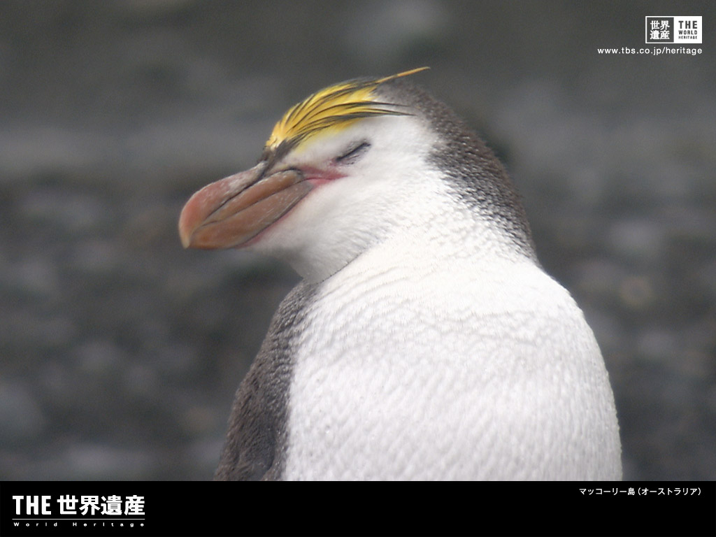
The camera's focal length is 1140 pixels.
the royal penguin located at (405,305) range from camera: 20.4 inches
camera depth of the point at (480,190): 21.2 inches
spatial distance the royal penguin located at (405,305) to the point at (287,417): 3.0 inches
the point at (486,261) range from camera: 20.7 inches
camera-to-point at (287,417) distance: 20.9 inches
